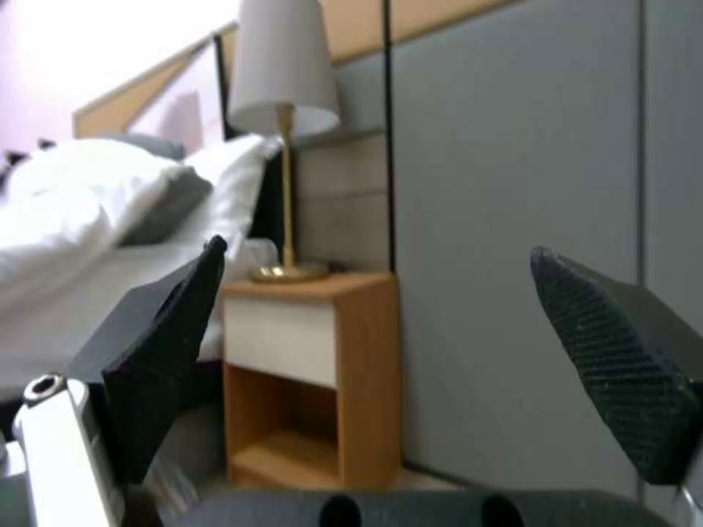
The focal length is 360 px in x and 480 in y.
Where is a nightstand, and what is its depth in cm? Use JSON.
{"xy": [311, 367], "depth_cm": 76.9}
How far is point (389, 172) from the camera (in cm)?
98.0
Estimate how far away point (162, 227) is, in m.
0.983
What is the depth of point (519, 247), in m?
0.804
